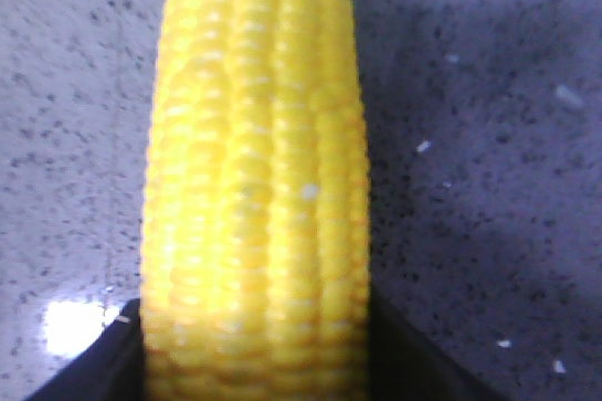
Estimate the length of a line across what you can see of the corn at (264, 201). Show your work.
Physical span: about 4.0 cm
Opposite edges: (146, 201), (366, 201)
Span in pixels = 366 - 146 = 220 px
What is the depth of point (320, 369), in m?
0.087
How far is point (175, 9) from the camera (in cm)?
10.6
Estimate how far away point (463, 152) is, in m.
0.146
